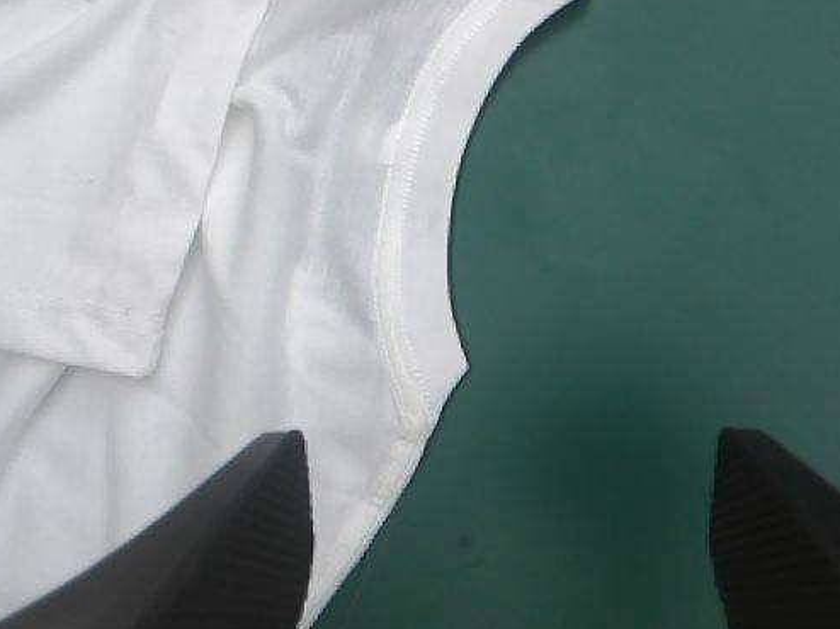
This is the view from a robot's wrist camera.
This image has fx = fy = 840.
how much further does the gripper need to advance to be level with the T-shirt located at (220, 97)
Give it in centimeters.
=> Around 21.4 cm forward.
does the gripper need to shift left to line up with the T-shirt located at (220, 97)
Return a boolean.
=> true
